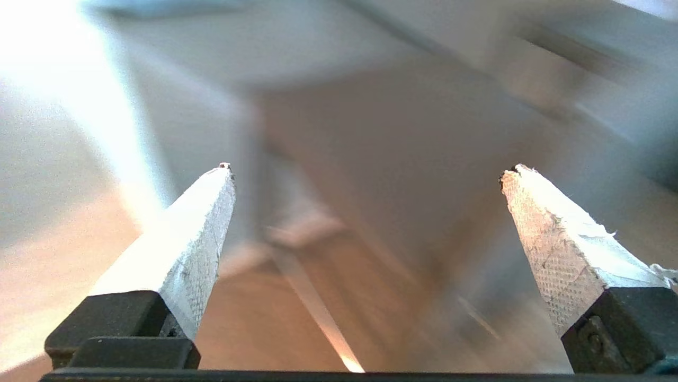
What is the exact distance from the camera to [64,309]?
0.83 meters

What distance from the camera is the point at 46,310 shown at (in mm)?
829

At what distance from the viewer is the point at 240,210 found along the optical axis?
1.08 meters

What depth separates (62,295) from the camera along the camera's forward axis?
0.86 meters
